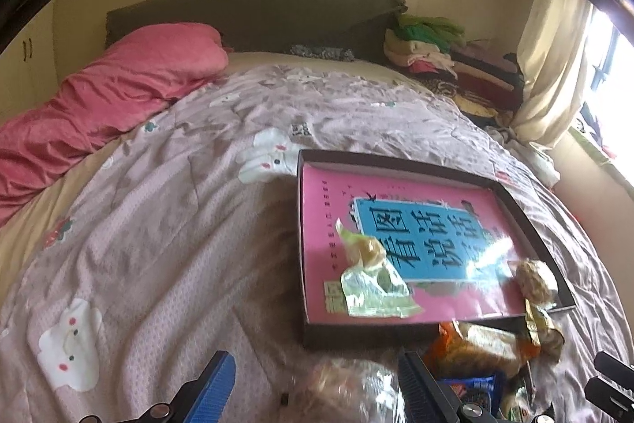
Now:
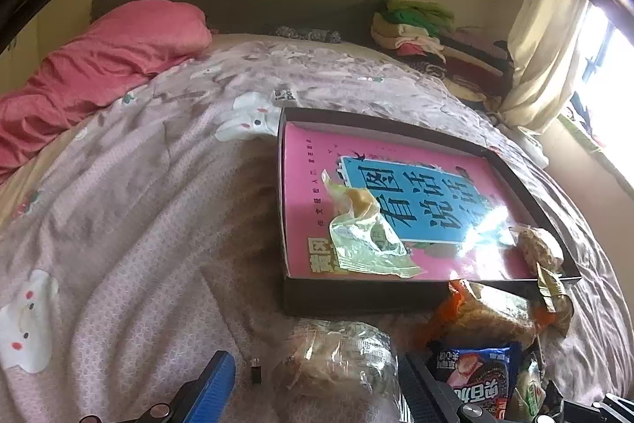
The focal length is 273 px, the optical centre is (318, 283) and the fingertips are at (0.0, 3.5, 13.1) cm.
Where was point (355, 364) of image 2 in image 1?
[357, 396]
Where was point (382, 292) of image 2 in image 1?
[384, 331]
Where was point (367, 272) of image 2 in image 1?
[371, 316]
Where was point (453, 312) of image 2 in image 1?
[443, 348]
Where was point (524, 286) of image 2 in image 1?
[513, 321]
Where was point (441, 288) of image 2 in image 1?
[434, 327]
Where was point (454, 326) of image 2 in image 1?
[443, 361]
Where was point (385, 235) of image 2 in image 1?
[390, 279]
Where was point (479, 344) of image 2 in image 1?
[467, 374]
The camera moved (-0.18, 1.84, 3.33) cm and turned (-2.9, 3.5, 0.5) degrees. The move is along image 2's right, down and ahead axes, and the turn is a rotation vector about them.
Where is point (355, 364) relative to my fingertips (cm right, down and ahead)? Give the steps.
Match in image 1: (357, 396)
Lens distortion: too large to triangulate
Estimated depth ~ 10.4 cm
Right of the camera = (x - centre x) * depth / focal length = (355 - 318) * 10.4 / 273 = 1.4 cm
Down from the camera = (y - centre y) * depth / focal length = (364 - 283) * 10.4 / 273 = 3.1 cm
From the fingertips = (right, down, depth) - fingertips = (1.4, 3.1, 10.4) - (0.0, 3.5, 13.1) = (1.4, -0.4, -2.7) cm
Between the fingers? maybe
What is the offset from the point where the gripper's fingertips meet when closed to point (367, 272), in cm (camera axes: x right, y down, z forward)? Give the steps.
Match in image 1: (371, 316)
Lens distortion: small
Without the rotation = (371, 316) rotated by (2.9, -3.5, -0.5) degrees = (354, 301)
Parallax in y = 301 - 272 = 29 px
Pixels from centre = 301 - 283 = 18 px
Depth = (focal length * move down - pixels from centre * move ahead) / parallax = (273 * 1.84 - 18 * 3.33) / 29 = (502.32 - 59.94) / 29 = 442.38 / 29 = 15.3 cm
Right of the camera = (x - centre x) * depth / focal length = (367 - 318) * 15.3 / 273 = 2.7 cm
Down from the camera = (y - centre y) * depth / focal length = (272 - 283) * 15.3 / 273 = -0.6 cm
From the fingertips = (right, down, depth) - fingertips = (2.7, -0.6, 15.3) - (0.0, 3.5, 13.1) = (2.7, -4.1, 2.2) cm
Between the fingers? no
